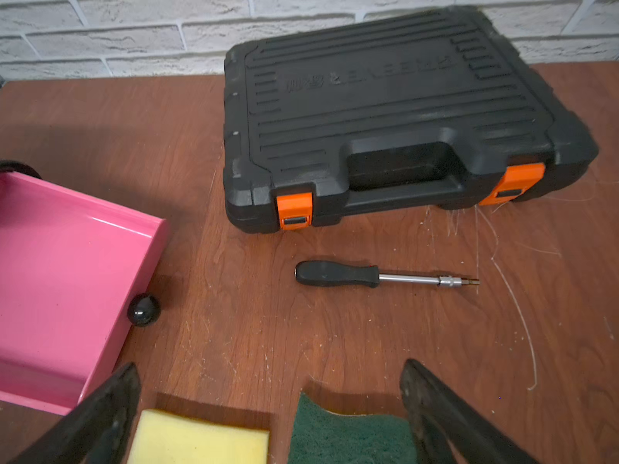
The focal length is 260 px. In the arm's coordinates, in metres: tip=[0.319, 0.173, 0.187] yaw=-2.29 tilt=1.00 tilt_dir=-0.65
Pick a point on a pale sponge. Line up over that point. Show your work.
Pale sponge: at (172, 439)
Going straight down, the gripper lands at: (292, 385)
Offset right in the image ≈ -0.104 m
Offset up in the image ≈ -0.039 m
Image right, in the arm's axes = (cos(yaw), sin(yaw)) = (cos(-2.29), sin(-2.29)) = (-0.659, -0.752)
Image up, in the arm's axes = (-sin(yaw), cos(yaw)) = (0.752, -0.659)
Move = offset right × image right + offset up × image up = -0.104 × (-0.659, -0.752) + (-0.039) × (0.752, -0.659) = (0.039, 0.104) m
Goal = tip + move = (0.319, 0.173) + (0.039, 0.104) = (0.358, 0.277) m
Distance to move = √(0.039² + 0.104²) = 0.111 m
Lined up before the move (within 0.02 m)? 0.111 ≥ 0.02, so no
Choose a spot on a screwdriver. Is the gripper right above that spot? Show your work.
Screwdriver: at (313, 273)
Going straight down, the gripper lands at: (292, 385)
Offset right in the image ≈ 0.026 m
Offset up in the image ≈ 0.096 m
Image right, in the arm's axes = (cos(yaw), sin(yaw)) = (cos(-2.29), sin(-2.29)) = (-0.659, -0.752)
Image up, in the arm's axes = (-sin(yaw), cos(yaw)) = (0.752, -0.659)
Move = offset right × image right + offset up × image up = 0.026 × (-0.659, -0.752) + 0.096 × (0.752, -0.659) = (0.055, -0.083) m
Goal = tip + move = (0.319, 0.173) + (0.055, -0.083) = (0.374, 0.090) m
Distance to move = √(0.055² + (-0.083)²) = 0.100 m
Lined up (within 0.02 m)? 0.100 ≥ 0.02, so no
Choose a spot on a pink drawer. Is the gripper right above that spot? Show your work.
Pink drawer: at (35, 268)
Going straight down, the gripper lands at: (292, 385)
Offset right in the image ≈ -0.257 m
Offset up in the image ≈ 0.093 m
Image right, in the arm's axes = (cos(yaw), sin(yaw)) = (cos(-2.29), sin(-2.29)) = (-0.659, -0.752)
Image up, in the arm's axes = (-sin(yaw), cos(yaw)) = (0.752, -0.659)
Move = offset right × image right + offset up × image up = -0.257 × (-0.659, -0.752) + 0.093 × (0.752, -0.659) = (0.239, 0.132) m
Goal = tip + move = (0.319, 0.173) + (0.239, 0.132) = (0.558, 0.305) m
Distance to move = √(0.239² + 0.132²) = 0.273 m
Lined up (within 0.02 m)? 0.273 ≥ 0.02, so no
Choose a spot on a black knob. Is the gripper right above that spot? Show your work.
Black knob: at (143, 311)
Going straight down, the gripper lands at: (292, 385)
Offset right in the image ≈ -0.137 m
Offset up in the image ≈ 0.055 m
Image right, in the arm's axes = (cos(yaw), sin(yaw)) = (cos(-2.29), sin(-2.29)) = (-0.659, -0.752)
Image up, in the arm's axes = (-sin(yaw), cos(yaw)) = (0.752, -0.659)
Move = offset right × image right + offset up × image up = -0.137 × (-0.659, -0.752) + 0.055 × (0.752, -0.659) = (0.132, 0.067) m
Goal = tip + move = (0.319, 0.173) + (0.132, 0.067) = (0.451, 0.240) m
Distance to move = √(0.132² + 0.067²) = 0.148 m
Lined up (within 0.02 m)? 0.148 ≥ 0.02, so no
